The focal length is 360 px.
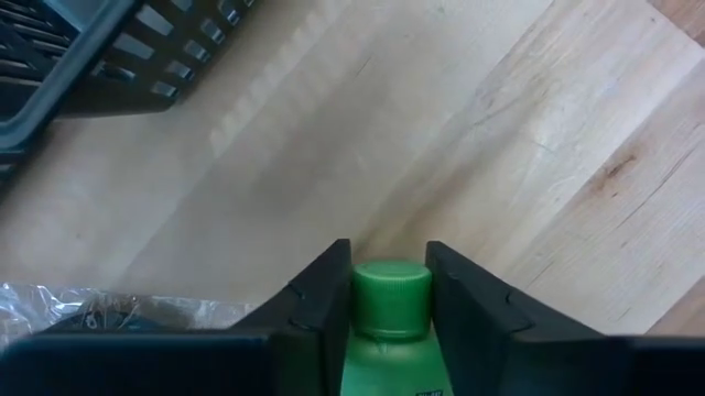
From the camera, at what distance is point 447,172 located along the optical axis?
4.24 inches

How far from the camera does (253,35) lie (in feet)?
0.359

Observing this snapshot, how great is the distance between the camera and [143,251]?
0.114 meters

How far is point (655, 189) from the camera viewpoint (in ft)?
0.342

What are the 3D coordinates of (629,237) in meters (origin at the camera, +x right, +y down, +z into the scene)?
(0.082, 0.011, 0.105)

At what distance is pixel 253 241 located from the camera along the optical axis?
11.2 cm

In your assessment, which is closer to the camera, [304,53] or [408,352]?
[408,352]

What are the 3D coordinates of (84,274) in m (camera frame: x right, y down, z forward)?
(-0.089, 0.024, 0.116)

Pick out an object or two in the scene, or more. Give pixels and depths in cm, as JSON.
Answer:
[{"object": "small green bottle", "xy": [388, 341], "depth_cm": 8.7}]

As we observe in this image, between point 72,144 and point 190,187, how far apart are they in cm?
4.2

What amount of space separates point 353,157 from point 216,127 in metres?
0.044

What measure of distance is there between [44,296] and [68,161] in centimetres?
4.6

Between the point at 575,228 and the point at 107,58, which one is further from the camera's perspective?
the point at 575,228

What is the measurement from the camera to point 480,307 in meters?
0.067

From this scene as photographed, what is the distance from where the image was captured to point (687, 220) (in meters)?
0.104

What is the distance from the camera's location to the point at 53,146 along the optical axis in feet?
0.376

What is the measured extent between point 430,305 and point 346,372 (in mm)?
27
